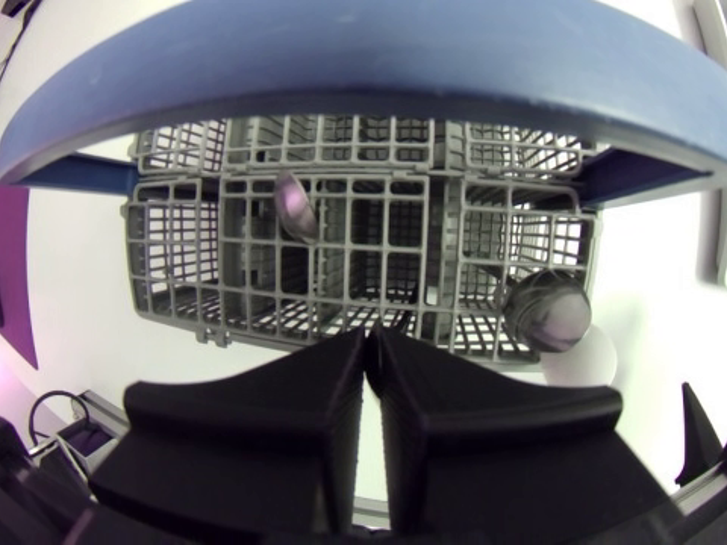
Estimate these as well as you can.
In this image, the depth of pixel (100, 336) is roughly 0.317 metres.
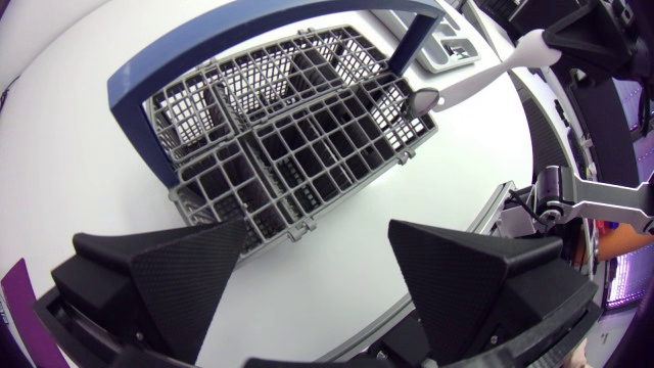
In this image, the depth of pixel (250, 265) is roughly 0.231 metres.
